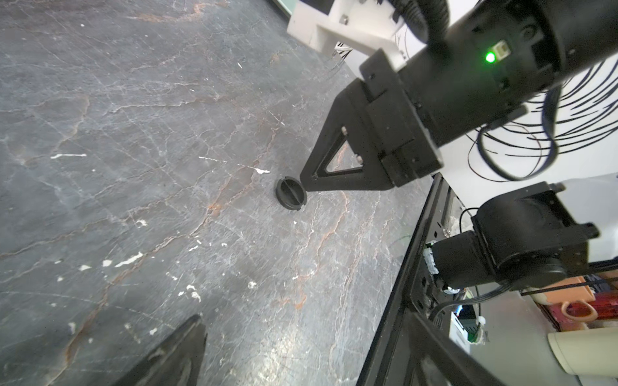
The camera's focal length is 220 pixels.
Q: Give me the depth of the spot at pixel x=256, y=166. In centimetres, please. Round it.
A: Roughly 22 cm
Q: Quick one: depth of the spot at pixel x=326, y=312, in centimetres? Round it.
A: Roughly 19 cm
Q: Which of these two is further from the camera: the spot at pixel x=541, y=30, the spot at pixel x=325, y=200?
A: The spot at pixel x=325, y=200
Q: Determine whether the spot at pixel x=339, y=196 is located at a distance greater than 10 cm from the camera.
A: Yes
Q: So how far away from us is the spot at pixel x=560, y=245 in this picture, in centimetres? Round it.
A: Roughly 20 cm
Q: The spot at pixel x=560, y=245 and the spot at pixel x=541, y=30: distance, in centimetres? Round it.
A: Roughly 20 cm
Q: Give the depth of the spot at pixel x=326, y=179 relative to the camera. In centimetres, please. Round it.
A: Roughly 18 cm
